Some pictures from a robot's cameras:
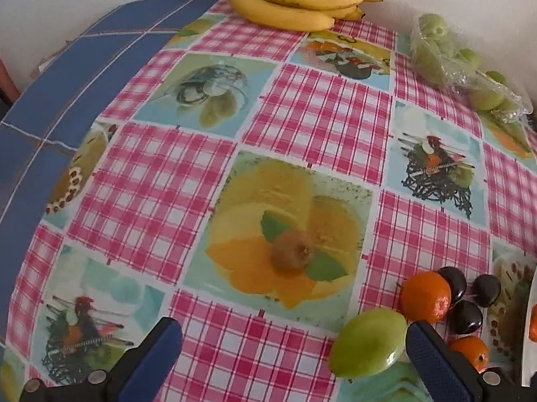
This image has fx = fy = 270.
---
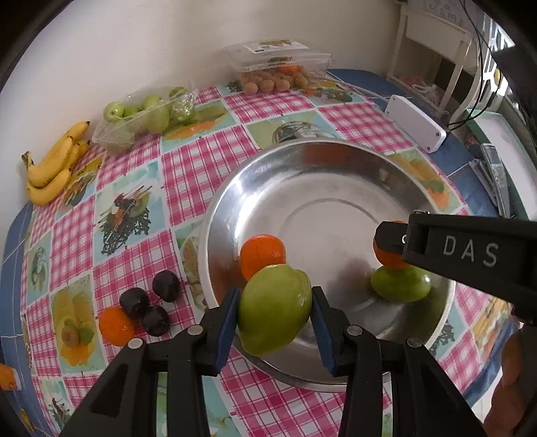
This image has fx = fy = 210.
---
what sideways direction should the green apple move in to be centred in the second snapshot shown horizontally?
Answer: right
